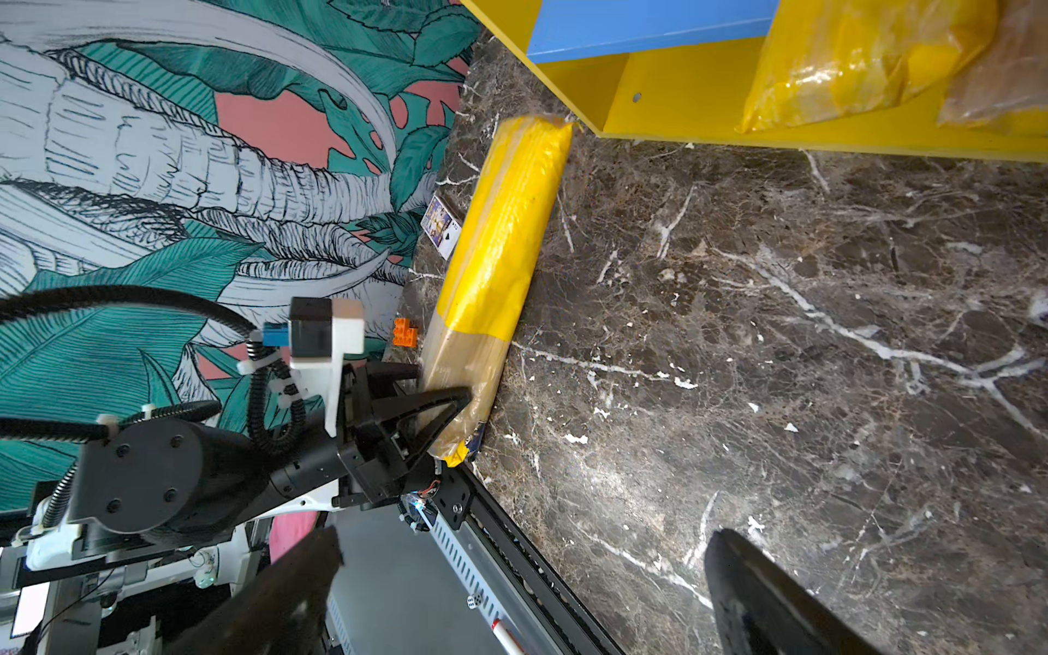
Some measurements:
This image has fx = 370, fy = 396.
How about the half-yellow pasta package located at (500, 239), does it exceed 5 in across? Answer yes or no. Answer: no
